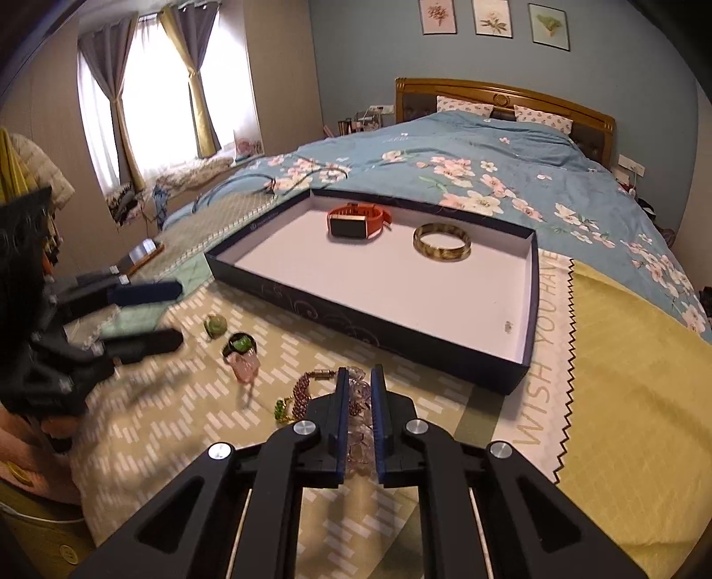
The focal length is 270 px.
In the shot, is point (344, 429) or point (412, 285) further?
point (412, 285)

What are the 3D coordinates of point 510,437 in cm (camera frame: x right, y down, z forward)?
(9.1, 7.7, 13.1)

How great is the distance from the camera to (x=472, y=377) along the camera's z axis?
0.158m

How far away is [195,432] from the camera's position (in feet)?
0.484

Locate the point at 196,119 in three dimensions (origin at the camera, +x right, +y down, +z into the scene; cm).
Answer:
(-146.4, -172.2, 171.8)

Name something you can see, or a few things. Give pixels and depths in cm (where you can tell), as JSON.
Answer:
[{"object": "yellow cloth", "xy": [632, 401]}, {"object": "gold bangle", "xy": [442, 242]}, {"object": "orange watch", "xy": [356, 221], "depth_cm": 28.3}, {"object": "dark blue tray", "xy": [370, 314], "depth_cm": 17.0}, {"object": "clear beaded bracelet", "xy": [361, 439]}]

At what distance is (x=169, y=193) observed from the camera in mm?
1630

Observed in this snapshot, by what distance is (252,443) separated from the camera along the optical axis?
0.472 feet

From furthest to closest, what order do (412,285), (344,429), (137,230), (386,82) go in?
(386,82) → (137,230) → (412,285) → (344,429)

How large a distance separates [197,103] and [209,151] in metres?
0.514

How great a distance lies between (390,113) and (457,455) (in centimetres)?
271.5

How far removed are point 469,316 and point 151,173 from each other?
2681 millimetres

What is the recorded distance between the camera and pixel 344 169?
909 mm

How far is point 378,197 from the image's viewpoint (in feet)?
1.056

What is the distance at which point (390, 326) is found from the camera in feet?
0.548

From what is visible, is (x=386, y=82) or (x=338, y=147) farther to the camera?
(x=386, y=82)

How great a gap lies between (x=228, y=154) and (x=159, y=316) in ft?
8.429

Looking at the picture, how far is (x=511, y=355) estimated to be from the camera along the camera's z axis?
0.173 meters
